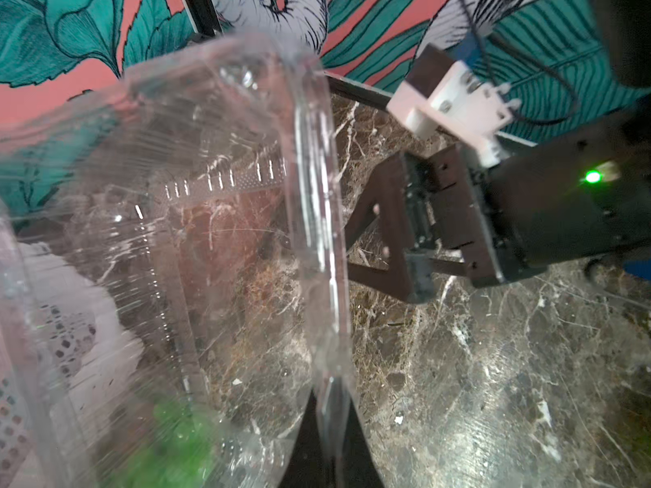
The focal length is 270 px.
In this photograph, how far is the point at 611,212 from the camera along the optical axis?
9.7 centimetres

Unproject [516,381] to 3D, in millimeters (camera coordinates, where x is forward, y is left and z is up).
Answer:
(266, -186, -125)

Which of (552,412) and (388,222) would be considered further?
(552,412)

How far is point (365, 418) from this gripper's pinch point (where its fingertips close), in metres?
0.201

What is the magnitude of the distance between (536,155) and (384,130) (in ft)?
0.919

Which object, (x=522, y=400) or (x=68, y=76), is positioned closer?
(x=522, y=400)

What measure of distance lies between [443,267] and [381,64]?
1.287ft

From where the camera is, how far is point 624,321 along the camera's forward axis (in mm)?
279

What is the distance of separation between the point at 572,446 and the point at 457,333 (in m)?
0.126

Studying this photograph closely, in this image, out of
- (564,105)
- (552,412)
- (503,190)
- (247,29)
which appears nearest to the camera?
(503,190)

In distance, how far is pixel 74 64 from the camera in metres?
0.355

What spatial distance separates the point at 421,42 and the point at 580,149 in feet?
1.125

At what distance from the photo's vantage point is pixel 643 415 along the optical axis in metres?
0.252

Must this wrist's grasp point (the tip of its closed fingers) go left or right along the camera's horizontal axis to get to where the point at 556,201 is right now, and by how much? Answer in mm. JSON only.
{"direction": "right", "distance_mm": 91}

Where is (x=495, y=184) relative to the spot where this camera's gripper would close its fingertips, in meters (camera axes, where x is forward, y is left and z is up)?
(0.030, -0.078, 0.074)

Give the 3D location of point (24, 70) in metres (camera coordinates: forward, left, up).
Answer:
(0.318, 0.351, 0.189)

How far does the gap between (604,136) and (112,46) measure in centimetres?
54.3

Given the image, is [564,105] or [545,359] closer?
[545,359]

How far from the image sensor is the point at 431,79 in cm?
16.5

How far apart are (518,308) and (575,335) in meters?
0.057

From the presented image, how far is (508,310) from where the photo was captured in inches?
11.34

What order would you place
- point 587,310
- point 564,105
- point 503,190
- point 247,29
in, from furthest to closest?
point 247,29 > point 564,105 > point 587,310 > point 503,190

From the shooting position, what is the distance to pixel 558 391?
262 millimetres

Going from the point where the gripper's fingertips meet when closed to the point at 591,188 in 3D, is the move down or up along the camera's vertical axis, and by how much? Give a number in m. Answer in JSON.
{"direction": "up", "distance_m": 0.067}

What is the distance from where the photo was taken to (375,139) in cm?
36.9

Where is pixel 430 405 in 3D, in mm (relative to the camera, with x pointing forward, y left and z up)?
(263, -100, -144)

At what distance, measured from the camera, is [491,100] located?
15.7cm
